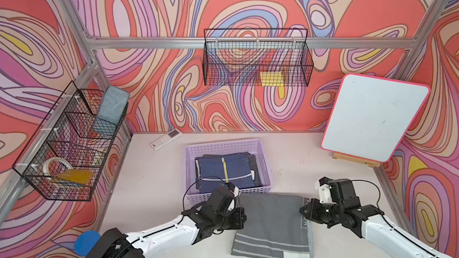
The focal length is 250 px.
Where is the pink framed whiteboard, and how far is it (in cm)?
(370, 131), 98.5 cm
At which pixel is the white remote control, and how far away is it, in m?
(171, 136), 1.191 m
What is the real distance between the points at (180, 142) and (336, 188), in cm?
74.6
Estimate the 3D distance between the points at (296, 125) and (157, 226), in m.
0.902
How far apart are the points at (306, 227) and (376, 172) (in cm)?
48.6
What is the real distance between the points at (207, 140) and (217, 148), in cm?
13.3
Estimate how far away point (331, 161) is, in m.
1.118
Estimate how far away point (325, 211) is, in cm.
75.1
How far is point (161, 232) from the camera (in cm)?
53.4
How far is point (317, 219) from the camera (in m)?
0.773
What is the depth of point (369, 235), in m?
0.590
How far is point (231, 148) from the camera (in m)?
1.109
